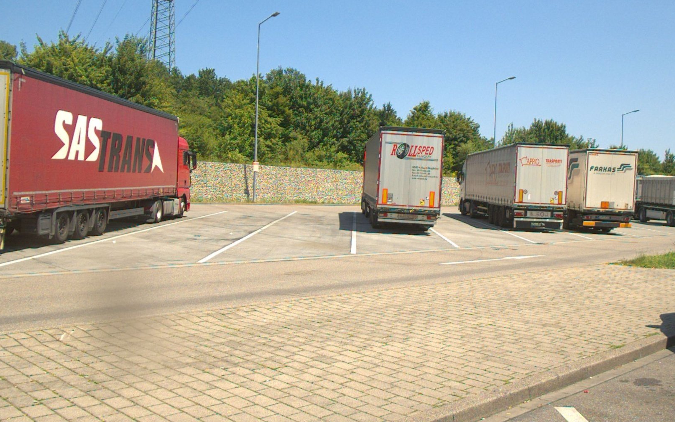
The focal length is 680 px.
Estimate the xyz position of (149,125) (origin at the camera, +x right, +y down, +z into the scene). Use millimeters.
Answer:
(-6667, -2899, 24480)

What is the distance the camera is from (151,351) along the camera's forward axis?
6.07m

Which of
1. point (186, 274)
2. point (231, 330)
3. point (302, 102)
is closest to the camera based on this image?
point (231, 330)

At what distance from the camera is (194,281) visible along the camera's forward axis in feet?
39.4

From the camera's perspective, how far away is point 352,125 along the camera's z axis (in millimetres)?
59769

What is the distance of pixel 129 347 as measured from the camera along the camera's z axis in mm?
6139

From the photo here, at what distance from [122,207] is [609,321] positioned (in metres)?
19.2

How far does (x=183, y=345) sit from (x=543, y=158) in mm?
27867

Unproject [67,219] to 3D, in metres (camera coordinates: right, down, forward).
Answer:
(-7.11, 0.22, 18.23)

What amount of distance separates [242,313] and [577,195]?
1137 inches

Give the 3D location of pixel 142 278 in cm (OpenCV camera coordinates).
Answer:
(-351, 116, 1247)

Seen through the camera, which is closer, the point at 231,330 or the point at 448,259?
the point at 231,330

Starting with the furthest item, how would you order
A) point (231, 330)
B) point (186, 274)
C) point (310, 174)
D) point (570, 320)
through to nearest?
point (310, 174) > point (186, 274) > point (570, 320) > point (231, 330)

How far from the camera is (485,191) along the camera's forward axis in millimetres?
38486

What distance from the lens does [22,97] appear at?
15.3 metres

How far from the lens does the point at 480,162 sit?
4052cm

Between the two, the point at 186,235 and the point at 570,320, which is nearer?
the point at 570,320

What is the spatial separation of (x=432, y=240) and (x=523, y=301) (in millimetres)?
14677

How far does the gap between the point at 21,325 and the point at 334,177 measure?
47.2 meters

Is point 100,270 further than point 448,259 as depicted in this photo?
No

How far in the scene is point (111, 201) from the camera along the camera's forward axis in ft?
69.1

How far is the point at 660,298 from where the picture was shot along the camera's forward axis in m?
10.1

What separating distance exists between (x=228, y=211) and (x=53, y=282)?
2616 centimetres
